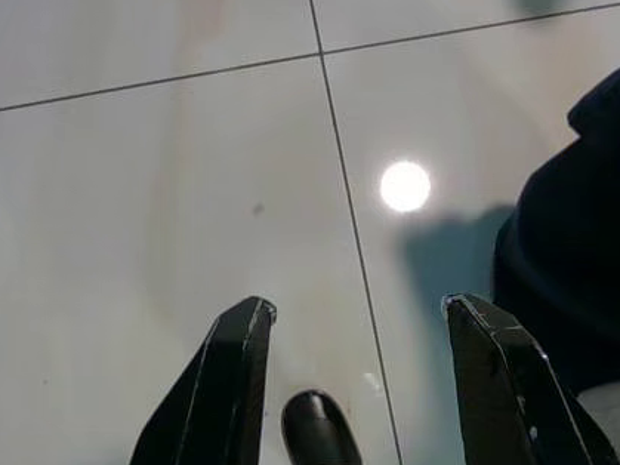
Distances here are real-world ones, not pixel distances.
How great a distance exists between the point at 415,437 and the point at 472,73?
42.1 cm

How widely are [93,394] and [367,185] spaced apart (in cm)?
37.5

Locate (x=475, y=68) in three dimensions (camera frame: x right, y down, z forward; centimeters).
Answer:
(19.3, -19.2, 69.0)

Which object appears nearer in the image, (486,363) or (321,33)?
(486,363)

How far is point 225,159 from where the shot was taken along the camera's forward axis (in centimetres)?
66.6

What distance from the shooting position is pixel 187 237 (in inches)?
25.65

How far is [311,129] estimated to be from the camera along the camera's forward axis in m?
0.674

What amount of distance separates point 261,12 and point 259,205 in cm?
22.5

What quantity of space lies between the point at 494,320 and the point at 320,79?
0.619m

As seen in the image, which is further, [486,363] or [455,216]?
[455,216]

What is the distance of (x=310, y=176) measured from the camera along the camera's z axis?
668 mm

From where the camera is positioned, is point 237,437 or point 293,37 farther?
point 293,37

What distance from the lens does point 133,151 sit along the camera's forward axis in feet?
2.175

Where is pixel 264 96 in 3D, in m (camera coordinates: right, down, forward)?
(-0.053, -0.155, 0.676)

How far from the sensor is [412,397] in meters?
0.658

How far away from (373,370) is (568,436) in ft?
1.928

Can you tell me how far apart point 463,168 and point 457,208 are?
0.154 ft

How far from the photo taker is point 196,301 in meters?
0.643

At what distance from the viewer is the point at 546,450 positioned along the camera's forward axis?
0.231 feet

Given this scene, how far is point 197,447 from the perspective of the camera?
0.072m

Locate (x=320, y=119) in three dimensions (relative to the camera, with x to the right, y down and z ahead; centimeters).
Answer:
(1.1, -12.9, 67.5)
